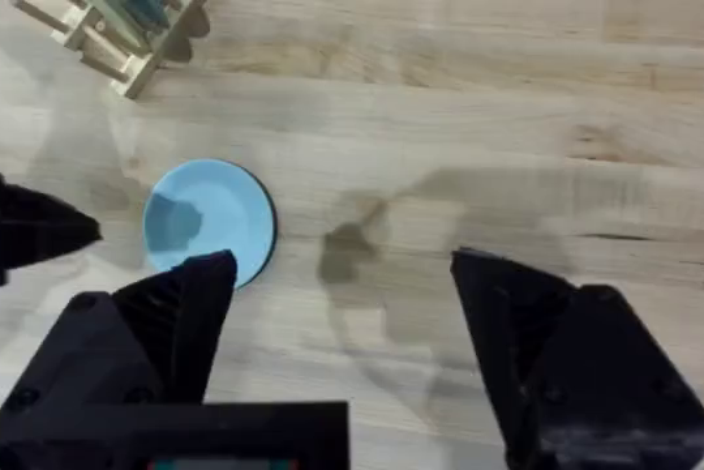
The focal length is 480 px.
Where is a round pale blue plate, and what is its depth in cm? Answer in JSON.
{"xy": [209, 209], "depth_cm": 40.7}
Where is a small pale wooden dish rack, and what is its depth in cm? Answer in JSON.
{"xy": [131, 64], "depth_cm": 39.8}
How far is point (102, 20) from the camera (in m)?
0.411
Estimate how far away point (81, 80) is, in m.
0.420
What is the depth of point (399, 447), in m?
0.399
